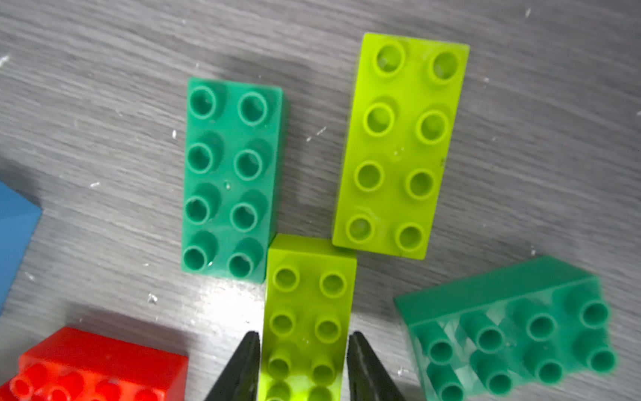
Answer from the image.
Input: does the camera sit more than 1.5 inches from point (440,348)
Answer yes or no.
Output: yes
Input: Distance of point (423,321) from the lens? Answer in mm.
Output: Maybe 92 millimetres.
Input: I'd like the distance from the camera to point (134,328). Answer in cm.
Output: Depth: 11.7 centimetres.
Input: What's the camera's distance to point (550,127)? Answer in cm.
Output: Depth: 9.8 centimetres.
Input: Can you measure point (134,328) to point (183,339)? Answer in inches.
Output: About 1.0 inches.
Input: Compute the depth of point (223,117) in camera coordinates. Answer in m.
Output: 0.082 metres.
